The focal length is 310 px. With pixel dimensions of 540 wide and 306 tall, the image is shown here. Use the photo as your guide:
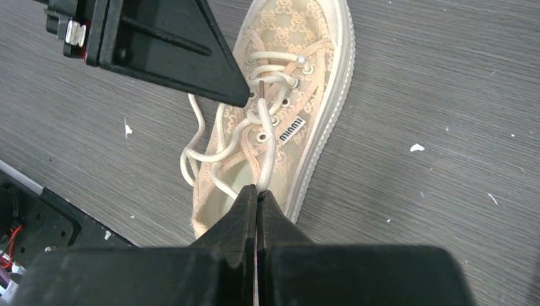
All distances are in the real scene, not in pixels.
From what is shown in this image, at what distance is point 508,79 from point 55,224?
0.440 meters

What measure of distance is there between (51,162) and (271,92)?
10.95 inches

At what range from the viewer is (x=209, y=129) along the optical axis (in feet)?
0.979

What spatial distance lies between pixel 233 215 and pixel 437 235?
0.652 ft

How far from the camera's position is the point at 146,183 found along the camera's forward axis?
1.009 feet

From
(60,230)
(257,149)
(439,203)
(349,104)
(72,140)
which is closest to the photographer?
(257,149)

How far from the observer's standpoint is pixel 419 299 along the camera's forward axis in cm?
3.2

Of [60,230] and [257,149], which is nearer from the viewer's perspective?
[257,149]

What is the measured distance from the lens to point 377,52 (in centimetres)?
27.0

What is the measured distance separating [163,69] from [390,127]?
0.609ft

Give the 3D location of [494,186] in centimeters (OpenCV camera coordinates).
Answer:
(17.0, 2.6, 23.3)

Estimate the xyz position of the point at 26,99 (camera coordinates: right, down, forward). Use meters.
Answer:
(-0.295, -0.064, 0.365)

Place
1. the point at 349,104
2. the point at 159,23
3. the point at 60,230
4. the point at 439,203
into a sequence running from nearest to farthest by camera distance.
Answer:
1. the point at 159,23
2. the point at 439,203
3. the point at 349,104
4. the point at 60,230

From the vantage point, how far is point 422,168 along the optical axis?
24.7 centimetres

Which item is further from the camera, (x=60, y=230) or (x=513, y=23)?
(x=60, y=230)

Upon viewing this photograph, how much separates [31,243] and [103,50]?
297 mm

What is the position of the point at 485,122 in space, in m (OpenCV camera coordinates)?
(0.168, -0.023, 0.241)

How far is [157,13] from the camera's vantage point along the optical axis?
0.495 ft

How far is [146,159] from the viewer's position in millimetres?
312

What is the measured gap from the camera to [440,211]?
0.786 ft

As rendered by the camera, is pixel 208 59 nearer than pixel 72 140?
Yes

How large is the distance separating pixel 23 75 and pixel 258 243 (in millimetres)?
434

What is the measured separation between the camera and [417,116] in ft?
0.834
